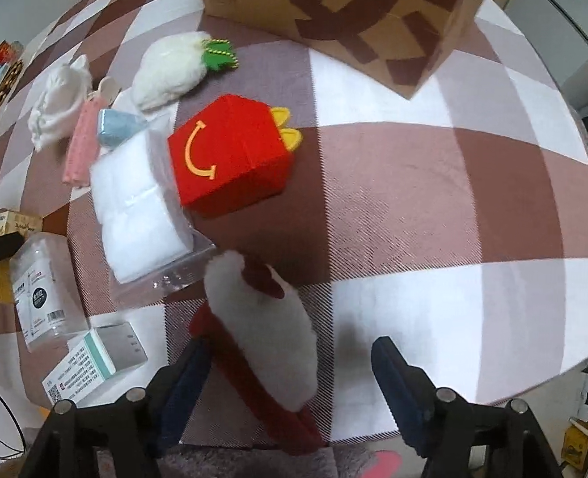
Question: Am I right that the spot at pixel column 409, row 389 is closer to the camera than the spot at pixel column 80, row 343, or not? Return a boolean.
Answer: True

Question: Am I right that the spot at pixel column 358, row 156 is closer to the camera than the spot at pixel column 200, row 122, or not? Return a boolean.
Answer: False

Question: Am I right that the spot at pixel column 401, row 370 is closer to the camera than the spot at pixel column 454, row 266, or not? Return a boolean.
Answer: True

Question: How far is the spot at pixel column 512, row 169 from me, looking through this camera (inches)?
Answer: Approximately 6.3 inches

